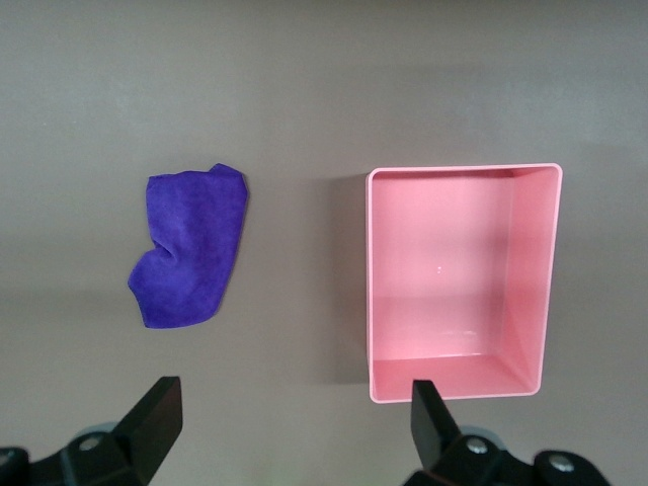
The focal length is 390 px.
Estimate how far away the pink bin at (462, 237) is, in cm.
55.5
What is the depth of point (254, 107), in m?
0.54
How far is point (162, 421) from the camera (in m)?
0.13
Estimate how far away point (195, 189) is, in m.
0.55
